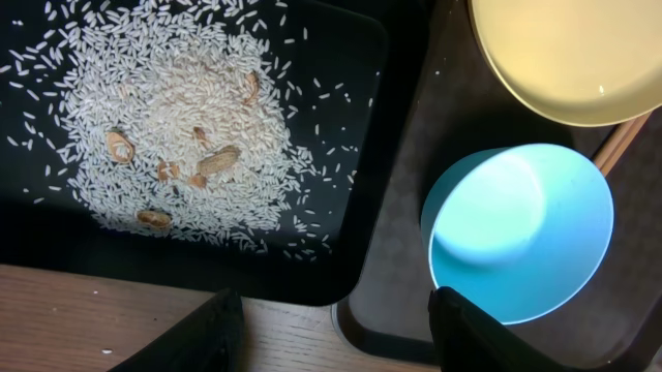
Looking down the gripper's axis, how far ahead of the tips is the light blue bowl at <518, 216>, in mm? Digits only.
142
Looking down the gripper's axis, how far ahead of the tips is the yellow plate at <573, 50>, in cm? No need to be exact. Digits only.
17
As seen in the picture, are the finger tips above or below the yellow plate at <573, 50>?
below
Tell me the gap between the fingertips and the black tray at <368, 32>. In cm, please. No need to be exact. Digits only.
17
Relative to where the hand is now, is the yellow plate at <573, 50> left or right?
right
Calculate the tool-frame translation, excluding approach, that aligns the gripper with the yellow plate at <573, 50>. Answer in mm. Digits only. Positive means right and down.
[160, -57]
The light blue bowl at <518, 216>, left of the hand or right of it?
right
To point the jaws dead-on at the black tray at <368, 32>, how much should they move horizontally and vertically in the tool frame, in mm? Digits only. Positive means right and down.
[22, -67]
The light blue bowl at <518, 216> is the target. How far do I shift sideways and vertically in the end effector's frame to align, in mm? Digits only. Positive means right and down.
[138, 57]
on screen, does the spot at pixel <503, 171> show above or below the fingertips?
above
